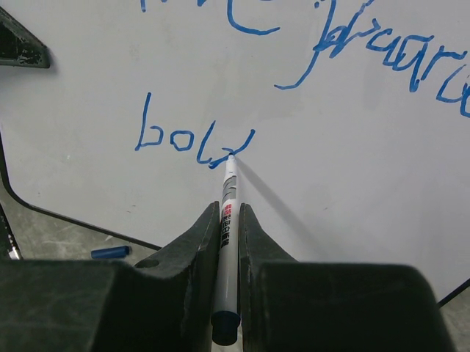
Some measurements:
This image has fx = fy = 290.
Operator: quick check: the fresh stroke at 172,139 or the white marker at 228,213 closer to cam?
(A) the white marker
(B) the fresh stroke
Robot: (A) the white marker
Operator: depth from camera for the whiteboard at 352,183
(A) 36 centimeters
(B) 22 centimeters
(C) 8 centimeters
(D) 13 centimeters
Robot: (B) 22 centimeters
